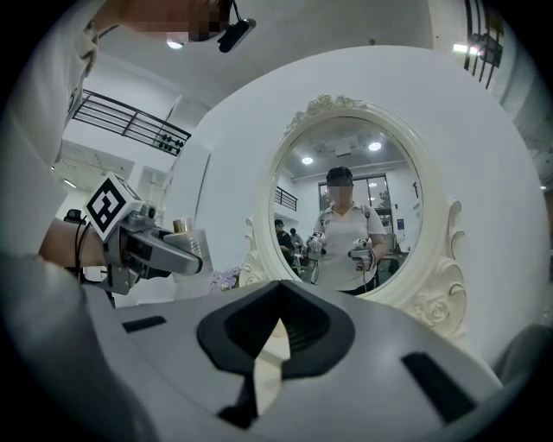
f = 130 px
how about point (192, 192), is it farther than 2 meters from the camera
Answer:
no
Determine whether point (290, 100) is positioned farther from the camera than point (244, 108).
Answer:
no
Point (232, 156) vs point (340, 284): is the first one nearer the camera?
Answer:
no
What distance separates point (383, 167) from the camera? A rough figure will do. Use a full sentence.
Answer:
Point (383, 167) has a depth from the camera of 0.28 meters.
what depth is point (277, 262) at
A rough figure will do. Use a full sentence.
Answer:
Point (277, 262) lies at roughly 0.39 meters from the camera.
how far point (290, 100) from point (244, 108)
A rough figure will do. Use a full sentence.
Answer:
Point (290, 100) and point (244, 108) are 0.58 meters apart.
